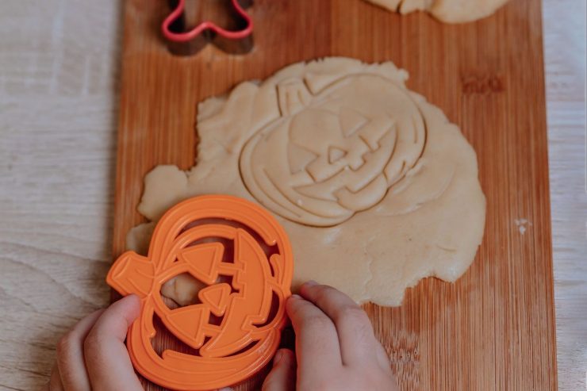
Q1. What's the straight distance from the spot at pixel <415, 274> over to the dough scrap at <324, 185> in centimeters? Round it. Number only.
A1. 5

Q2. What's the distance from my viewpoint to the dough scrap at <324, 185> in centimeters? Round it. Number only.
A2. 37

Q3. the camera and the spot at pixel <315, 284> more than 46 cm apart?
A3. No.

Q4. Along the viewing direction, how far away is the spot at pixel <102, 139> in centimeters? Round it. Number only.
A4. 39

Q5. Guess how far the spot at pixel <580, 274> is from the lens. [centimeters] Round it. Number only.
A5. 38

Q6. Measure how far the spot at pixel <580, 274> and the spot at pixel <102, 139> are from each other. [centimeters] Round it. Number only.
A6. 22

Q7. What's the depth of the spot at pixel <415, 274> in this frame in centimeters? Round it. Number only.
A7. 36

